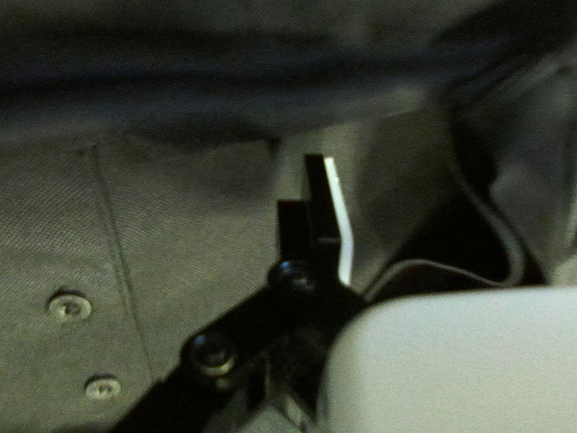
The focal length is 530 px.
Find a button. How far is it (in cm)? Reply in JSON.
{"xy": [70, 308], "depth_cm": 15.3}
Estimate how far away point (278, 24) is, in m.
0.121
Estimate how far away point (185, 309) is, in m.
0.174
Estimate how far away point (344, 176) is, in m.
0.160
